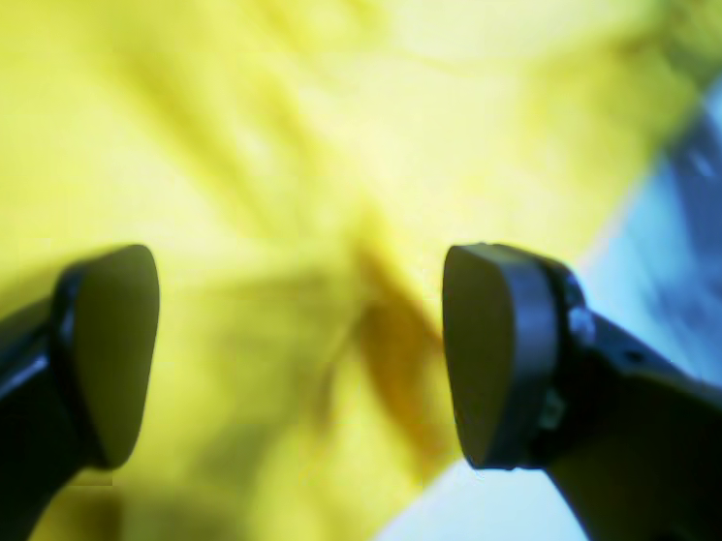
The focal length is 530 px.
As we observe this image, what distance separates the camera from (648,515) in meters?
0.071

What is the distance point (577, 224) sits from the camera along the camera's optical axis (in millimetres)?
207

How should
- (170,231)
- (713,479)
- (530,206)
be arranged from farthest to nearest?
1. (530,206)
2. (170,231)
3. (713,479)

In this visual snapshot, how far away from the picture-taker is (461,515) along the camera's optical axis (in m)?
0.171

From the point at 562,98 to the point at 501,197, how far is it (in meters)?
0.051

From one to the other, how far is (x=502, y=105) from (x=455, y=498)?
136 millimetres

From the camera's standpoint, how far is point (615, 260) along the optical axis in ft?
0.706

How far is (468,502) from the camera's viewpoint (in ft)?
0.565

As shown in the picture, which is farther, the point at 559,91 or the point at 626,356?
the point at 559,91

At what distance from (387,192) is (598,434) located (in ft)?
0.348

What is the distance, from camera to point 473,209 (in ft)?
0.606

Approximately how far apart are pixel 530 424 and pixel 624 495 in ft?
0.052

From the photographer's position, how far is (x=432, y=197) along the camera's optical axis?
0.584 ft

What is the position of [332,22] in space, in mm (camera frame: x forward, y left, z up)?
(166, 9, 77)

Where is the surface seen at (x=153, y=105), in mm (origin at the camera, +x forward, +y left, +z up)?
(139, 56, 45)

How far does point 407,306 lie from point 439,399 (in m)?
0.031

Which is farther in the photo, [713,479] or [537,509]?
[537,509]

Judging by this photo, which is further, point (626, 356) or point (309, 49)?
point (309, 49)

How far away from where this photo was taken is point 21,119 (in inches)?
4.85

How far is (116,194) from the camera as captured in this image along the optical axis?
0.134m

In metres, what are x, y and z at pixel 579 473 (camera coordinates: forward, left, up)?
(0.084, -0.033, -0.031)

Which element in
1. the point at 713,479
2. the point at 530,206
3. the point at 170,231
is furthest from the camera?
the point at 530,206

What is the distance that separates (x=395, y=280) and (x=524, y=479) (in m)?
0.082
